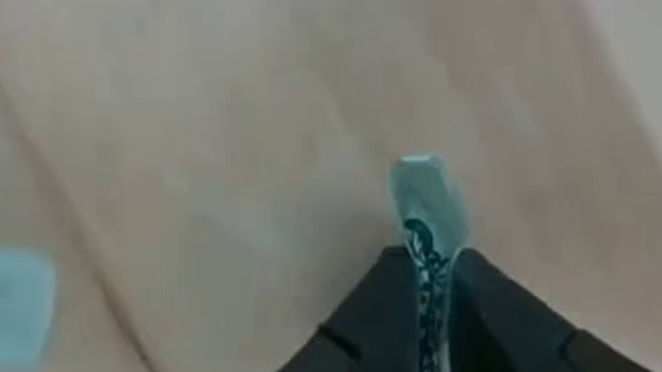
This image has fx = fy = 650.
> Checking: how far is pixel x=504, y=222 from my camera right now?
As far as I can tell, pixel x=504, y=222 is 10.5 cm from the camera.
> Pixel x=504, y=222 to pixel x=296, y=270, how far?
The vector from pixel x=504, y=222 to pixel x=296, y=270 has a length of 3.5 cm.
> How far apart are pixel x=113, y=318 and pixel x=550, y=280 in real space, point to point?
A straight line from pixel x=113, y=318 to pixel x=550, y=280 would be 7.2 cm long.
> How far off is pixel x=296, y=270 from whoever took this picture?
Pixel x=296, y=270 appears at a camera distance of 10.8 cm.
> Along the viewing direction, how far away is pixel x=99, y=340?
From where the picture was taken, pixel x=99, y=340 is about 11.1 cm away.
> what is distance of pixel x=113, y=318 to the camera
Pixel x=113, y=318 sits 11.1 cm from the camera.
